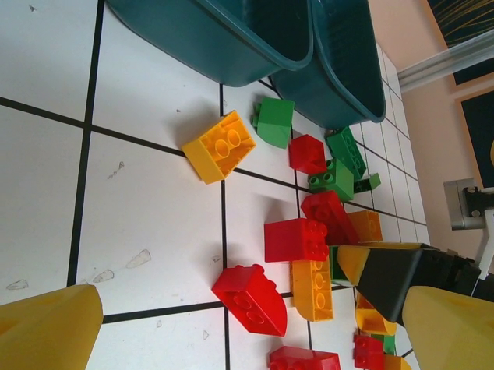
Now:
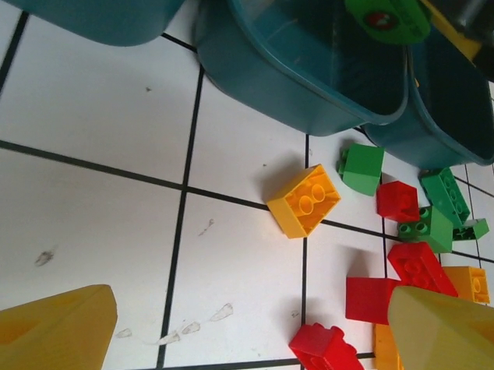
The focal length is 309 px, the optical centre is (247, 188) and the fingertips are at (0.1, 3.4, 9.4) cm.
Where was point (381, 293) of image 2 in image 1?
[296, 232]
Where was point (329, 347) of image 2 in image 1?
[250, 281]
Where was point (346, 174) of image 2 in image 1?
[260, 125]
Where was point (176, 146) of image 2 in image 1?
[75, 79]
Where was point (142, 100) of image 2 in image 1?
[26, 20]
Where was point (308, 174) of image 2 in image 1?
[224, 119]
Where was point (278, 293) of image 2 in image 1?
[198, 238]
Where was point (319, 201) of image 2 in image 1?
[235, 146]
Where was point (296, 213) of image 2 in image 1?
[212, 155]
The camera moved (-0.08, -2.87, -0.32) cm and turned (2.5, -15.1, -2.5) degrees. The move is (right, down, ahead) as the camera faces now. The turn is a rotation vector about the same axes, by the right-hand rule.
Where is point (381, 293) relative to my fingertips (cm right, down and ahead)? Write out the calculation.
In image 1: (296, 232)
Lens distortion: small
Without the rotation = (296, 232) rotated by (-2.5, 15.1, 2.5) degrees = (383, 254)
Disparity in y = 254 − 293 = -39 px
Pixels from centre = 254 − 188 = 66 px
Depth = (focal length × move down − pixels from centre × move ahead) / disparity = (309 × (-2.87) − 66 × (-0.32)) / (-39) = (-886.83 − (-21.12)) / (-39) = -865.71 / (-39) = 22.2 cm
Right of the camera = (x − centre x) × depth / focal length = (381 − 247) × 22.2 / 309 = 9.6 cm
Down from the camera = (y − centre y) × depth / focal length = (293 − 188) × 22.2 / 309 = 7.5 cm
From the fingertips = (right, down, depth) − fingertips = (9.6, 7.5, 22.2) − (0.1, 3.4, 9.4) = (9.5, 4.1, 12.8) cm
Is that point where the fingertips would close? no
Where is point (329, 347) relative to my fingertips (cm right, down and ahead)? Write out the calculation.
In image 1: (250, 281)
Lens distortion: small
Without the rotation = (250, 281) rotated by (-2.5, 15.1, 2.5) degrees = (330, 302)
Disparity in y = 302 − 347 = -45 px
Pixels from centre = 302 − 188 = 114 px
Depth = (focal length × move down − pixels from centre × move ahead) / disparity = (309 × (-2.87) − 114 × (-0.32)) / (-45) = (-886.83 − (-36.48)) / (-45) = -850.35 / (-45) = 18.9 cm
Right of the camera = (x − centre x) × depth / focal length = (329 − 247) × 18.9 / 309 = 5.0 cm
Down from the camera = (y − centre y) × depth / focal length = (347 − 188) × 18.9 / 309 = 9.7 cm
From the fingertips = (right, down, depth) − fingertips = (5.0, 9.7, 18.9) − (0.1, 3.4, 9.4) = (4.9, 6.3, 9.5) cm
Is that point where the fingertips would close? no
